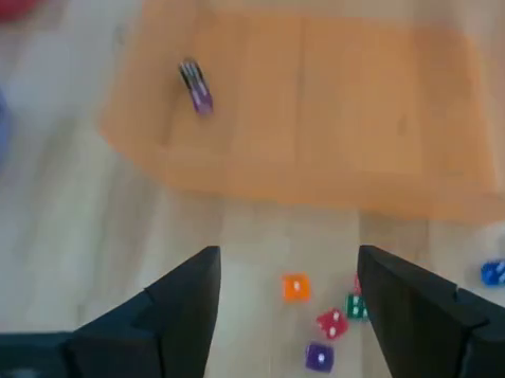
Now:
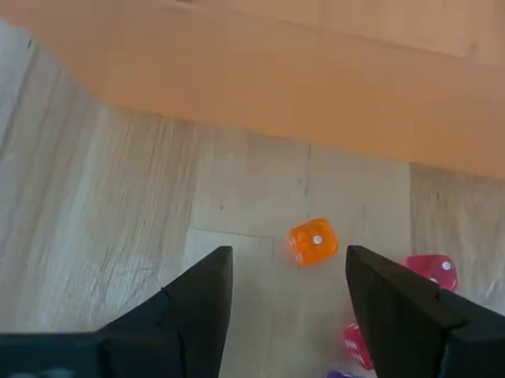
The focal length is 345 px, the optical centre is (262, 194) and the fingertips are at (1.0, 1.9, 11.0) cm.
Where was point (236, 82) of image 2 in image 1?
[245, 180]
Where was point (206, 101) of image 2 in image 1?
[229, 186]
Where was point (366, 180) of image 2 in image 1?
[329, 225]
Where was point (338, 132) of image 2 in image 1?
[307, 197]
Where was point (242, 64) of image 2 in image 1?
[248, 174]
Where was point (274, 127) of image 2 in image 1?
[269, 196]
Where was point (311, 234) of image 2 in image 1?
[293, 281]
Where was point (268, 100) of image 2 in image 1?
[263, 186]
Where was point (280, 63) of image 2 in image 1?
[267, 174]
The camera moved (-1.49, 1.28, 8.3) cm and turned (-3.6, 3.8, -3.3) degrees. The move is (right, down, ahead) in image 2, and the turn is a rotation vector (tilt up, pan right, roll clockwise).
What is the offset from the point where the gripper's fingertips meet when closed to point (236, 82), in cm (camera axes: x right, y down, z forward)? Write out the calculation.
Same point in image 1: (245, 180)
Lens distortion: small
With the camera's turn undone = (245, 180) rotated by (3.6, -3.8, 3.3) degrees = (223, 156)
Parallax in y = 156 - 82 = 74 px
Pixels from centre = 156 - 194 = -38 px
Depth = (focal length × move down - pixels from centre × move ahead) / parallax = (345 × 1.28 - (-38) × 8.3) / 74 = (441.6 - (-315.4)) / 74 = 757 / 74 = 10.2 cm
Right of the camera = (x - centre x) × depth / focal length = (236 - 262) × 10.2 / 345 = -0.8 cm
Down from the camera = (y - centre y) × depth / focal length = (82 - 194) × 10.2 / 345 = -3.3 cm
Offset = (right, down, depth) - fingertips = (-0.8, -3.3, 10.2) - (1.0, 1.9, 11.0) = (-1.8, -5.2, -0.8) cm
Would the fingertips close on that exact spot? no
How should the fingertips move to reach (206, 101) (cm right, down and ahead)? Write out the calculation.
Same point in image 1: (229, 186)
Lens distortion: small
With the camera's turn undone = (229, 186) rotated by (3.6, -3.8, 3.3) degrees = (207, 162)
Parallax in y = 162 - 101 = 61 px
Pixels from centre = 162 - 194 = -32 px
Depth = (focal length × move down - pixels from centre × move ahead) / parallax = (345 × 1.28 - (-32) × 8.3) / 61 = (441.6 - (-265.6)) / 61 = 707.2 / 61 = 11.6 cm
Right of the camera = (x - centre x) × depth / focal length = (206 - 262) × 11.6 / 345 = -1.9 cm
Down from the camera = (y - centre y) × depth / focal length = (101 - 194) × 11.6 / 345 = -3.1 cm
Offset = (right, down, depth) - fingertips = (-1.9, -3.1, 11.6) - (1.0, 1.9, 11.0) = (-2.9, -5.0, 0.6) cm
Would the fingertips close on that exact spot? no
